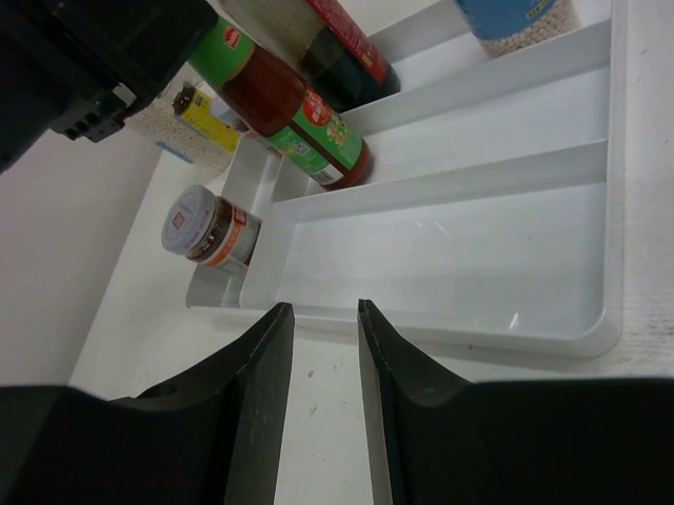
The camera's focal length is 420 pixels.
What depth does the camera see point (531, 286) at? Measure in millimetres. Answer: It's about 230 mm away.
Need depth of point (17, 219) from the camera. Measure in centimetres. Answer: Estimated at 66.3 cm.
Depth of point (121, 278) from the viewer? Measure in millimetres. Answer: Somewhere near 670 mm.
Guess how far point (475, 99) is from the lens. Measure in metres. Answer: Point (475, 99) sits about 0.303 m away.
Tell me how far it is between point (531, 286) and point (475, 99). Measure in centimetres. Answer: They're about 15.2 cm apart.
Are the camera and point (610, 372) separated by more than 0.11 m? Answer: yes
